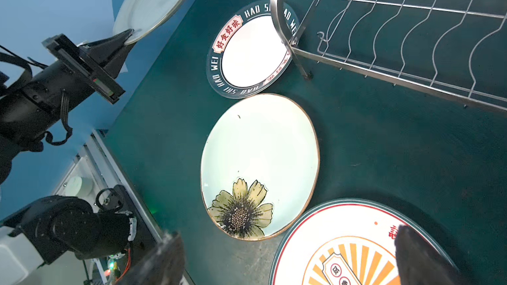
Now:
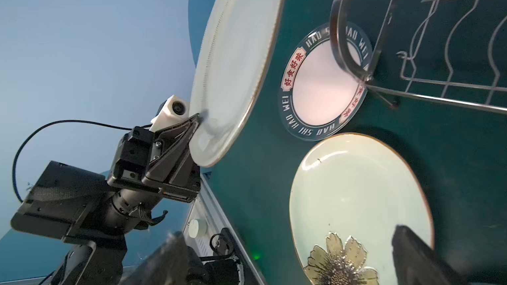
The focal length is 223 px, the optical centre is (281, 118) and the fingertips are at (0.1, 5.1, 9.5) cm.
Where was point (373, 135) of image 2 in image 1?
[288, 97]
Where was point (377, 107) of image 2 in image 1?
[295, 77]
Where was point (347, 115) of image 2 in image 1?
[270, 79]
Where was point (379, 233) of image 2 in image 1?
[280, 175]
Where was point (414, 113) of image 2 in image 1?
[321, 85]
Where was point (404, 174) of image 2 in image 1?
[307, 129]
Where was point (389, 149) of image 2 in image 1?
[299, 108]
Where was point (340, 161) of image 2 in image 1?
[257, 117]
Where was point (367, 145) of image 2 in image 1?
[282, 104]
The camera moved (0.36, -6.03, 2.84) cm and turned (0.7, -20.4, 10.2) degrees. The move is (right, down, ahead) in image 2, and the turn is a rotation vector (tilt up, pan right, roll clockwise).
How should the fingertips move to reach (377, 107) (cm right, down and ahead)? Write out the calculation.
Same point in image 1: (295, 77)
Lens distortion: small
With the camera's turn undone = (295, 77) rotated by (-0.7, 20.4, -10.2) degrees = (371, 67)
Shift in y = 67 - 107 = -40 px
Pixels from centre = 67 - 118 = -51 px
Depth = (focal length * move down - pixels from centre * move ahead) / shift = (223 * (-6.03) - (-51) * 2.84) / (-40) = (-1344.69 - (-144.84)) / (-40) = -1199.85 / (-40) = 30.0 cm
Right of the camera = (x - centre x) * depth / focal length = (377 - 281) * 30.0 / 223 = 12.9 cm
Down from the camera = (y - centre y) * depth / focal length = (107 - 118) * 30.0 / 223 = -1.5 cm
Offset = (right, down, depth) - fingertips = (12.9, -1.5, 30.0) - (0.1, 5.1, 9.5) = (12.8, -6.6, 20.5) cm
Between the fingers? no
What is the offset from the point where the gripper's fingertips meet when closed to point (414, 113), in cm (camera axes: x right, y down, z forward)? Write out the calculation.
Same point in image 1: (321, 85)
Lens distortion: small
With the camera's turn undone = (321, 85) rotated by (-0.7, 20.4, -10.2) degrees = (404, 68)
Shift in y = 68 - 113 = -45 px
Pixels from centre = 68 - 118 = -50 px
Depth = (focal length * move down - pixels from centre * move ahead) / shift = (223 * (-6.03) - (-50) * 2.84) / (-45) = (-1344.69 - (-142)) / (-45) = -1202.69 / (-45) = 26.7 cm
Right of the camera = (x - centre x) * depth / focal length = (414 - 281) * 26.7 / 223 = 15.9 cm
Down from the camera = (y - centre y) * depth / focal length = (113 - 118) * 26.7 / 223 = -0.6 cm
Offset = (right, down, depth) - fingertips = (15.9, -0.6, 26.7) - (0.1, 5.1, 9.5) = (15.8, -5.7, 17.2) cm
Between the fingers? no
